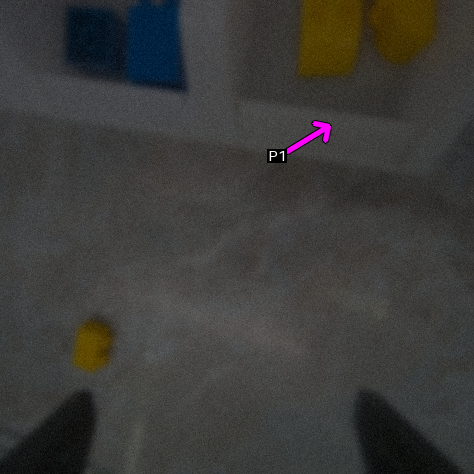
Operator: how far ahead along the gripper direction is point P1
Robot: 9.9 cm.
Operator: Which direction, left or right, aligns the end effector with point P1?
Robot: Right.
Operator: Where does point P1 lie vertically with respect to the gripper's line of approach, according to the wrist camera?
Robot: Up: 6.7 cm.
